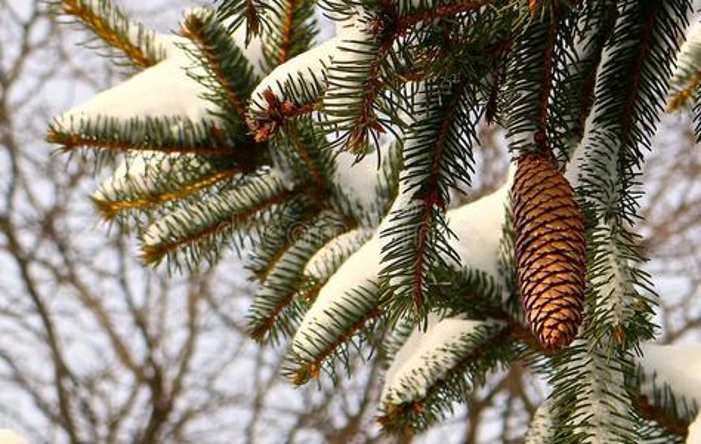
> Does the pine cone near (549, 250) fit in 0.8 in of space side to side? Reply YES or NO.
NO
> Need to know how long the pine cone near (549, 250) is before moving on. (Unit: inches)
about 4 in
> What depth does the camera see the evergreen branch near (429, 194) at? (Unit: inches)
about 30 in
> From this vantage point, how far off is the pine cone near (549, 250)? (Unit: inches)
about 27 in
